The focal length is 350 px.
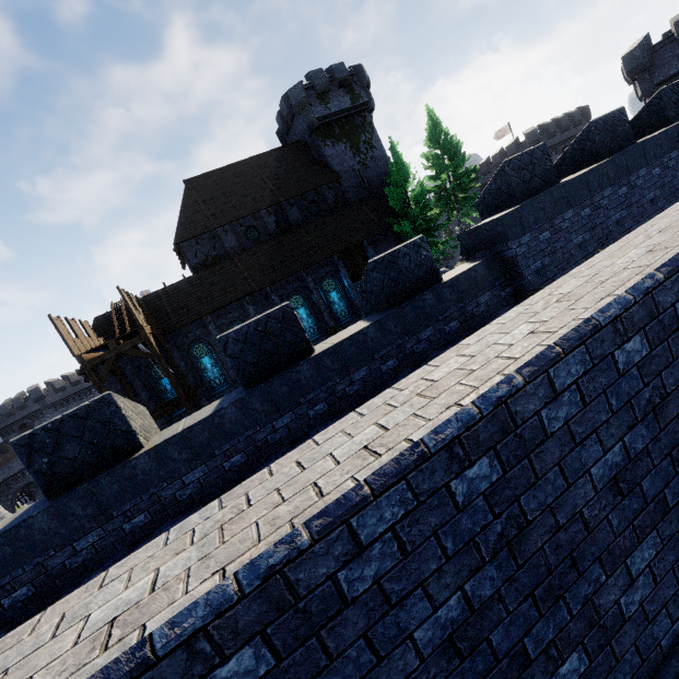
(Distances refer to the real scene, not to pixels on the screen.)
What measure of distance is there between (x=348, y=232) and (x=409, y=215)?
549cm

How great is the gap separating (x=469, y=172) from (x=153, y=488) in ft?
102

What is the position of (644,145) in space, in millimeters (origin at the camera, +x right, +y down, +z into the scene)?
(7048, -4487, 8094)

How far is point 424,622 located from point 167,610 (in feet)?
4.28

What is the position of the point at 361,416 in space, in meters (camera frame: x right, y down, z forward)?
(0.16, 0.57, 2.61)

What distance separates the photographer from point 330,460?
85.9 inches

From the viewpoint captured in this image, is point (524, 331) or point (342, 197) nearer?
point (524, 331)

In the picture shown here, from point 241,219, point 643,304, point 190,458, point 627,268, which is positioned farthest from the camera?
point 241,219

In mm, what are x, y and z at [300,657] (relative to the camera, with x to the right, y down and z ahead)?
(-188, 1504, 1669)

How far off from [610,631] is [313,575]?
222 centimetres

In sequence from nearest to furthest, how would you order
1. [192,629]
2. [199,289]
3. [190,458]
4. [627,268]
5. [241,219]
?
[192,629] → [627,268] → [190,458] → [199,289] → [241,219]

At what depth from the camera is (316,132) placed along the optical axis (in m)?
31.1

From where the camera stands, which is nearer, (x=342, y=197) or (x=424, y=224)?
(x=424, y=224)

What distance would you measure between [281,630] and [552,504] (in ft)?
5.66

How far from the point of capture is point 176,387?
18069 millimetres

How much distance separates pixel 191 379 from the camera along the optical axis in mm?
24452

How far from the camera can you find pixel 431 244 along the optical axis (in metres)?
25.8

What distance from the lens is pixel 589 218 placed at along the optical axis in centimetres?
751

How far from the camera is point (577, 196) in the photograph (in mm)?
7389

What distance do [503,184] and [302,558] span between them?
337 inches

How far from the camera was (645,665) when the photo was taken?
98.0 inches

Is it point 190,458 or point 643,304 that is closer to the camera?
point 643,304

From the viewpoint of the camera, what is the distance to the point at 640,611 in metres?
2.47
